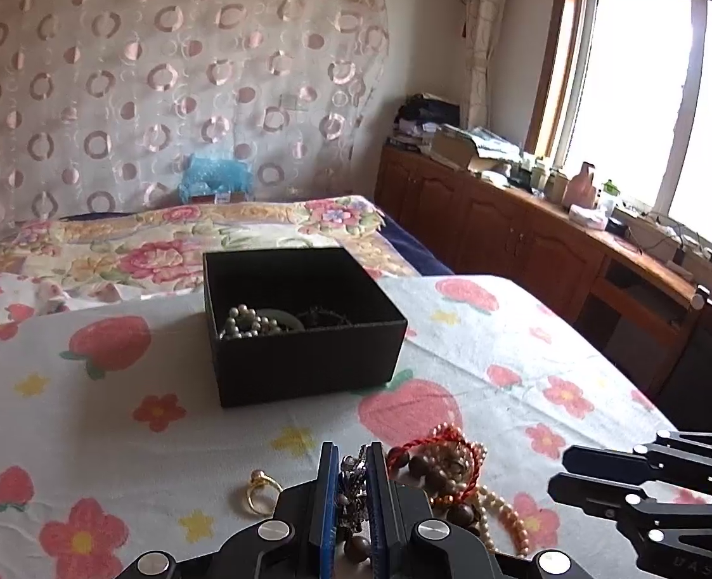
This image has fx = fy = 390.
How far does the camera sit from point (331, 214)? Reply in plain English.
The distance between the camera and point (331, 214) comes out to 1.46 metres.
How far does the camera sit from point (466, 79)? Reply in plain English.
Along the camera's viewing axis, point (466, 79) is 1.99 metres out.
Q: distance between point (215, 76) and point (510, 468)? Reply in plain English.
As the crow flies, point (215, 76) to point (510, 468) is 2.09 metres.
how far past point (390, 536) is point (215, 76), depth-wise
Reply in plain English.
The depth of point (215, 76) exceeds that of point (390, 536) by 1.63 metres.
Tell me how far into the scene point (451, 99) sits, measured from the camera. Reply in plain English.
The camera is separated from point (451, 99) by 2.16 metres.
